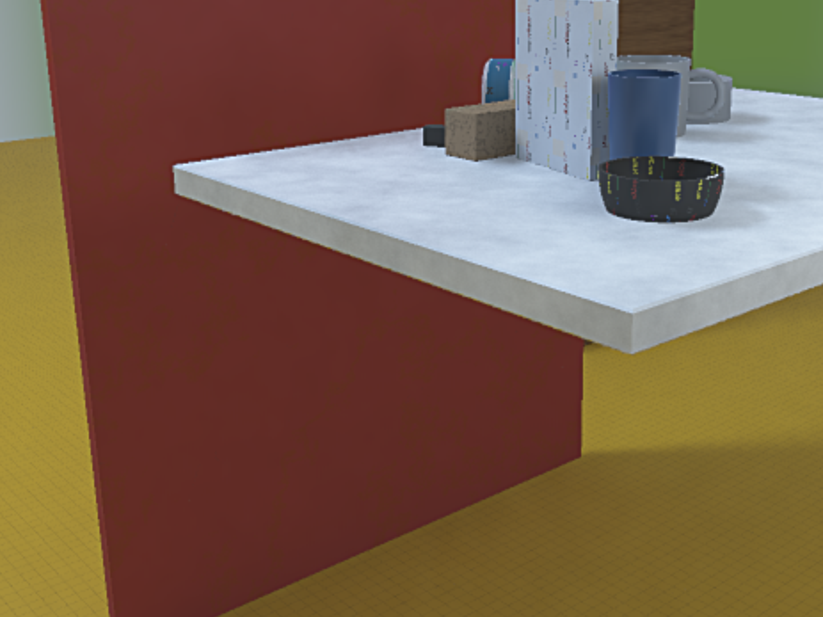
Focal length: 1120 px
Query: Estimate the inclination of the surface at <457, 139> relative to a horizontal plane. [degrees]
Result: 90
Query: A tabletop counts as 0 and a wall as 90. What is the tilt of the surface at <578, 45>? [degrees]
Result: 90
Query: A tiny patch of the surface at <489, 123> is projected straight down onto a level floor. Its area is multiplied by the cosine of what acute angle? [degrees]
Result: 89
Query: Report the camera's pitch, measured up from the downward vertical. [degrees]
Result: 71
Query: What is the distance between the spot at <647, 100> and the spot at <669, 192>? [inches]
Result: 4.8
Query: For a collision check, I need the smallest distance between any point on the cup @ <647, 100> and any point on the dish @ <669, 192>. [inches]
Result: 0.4
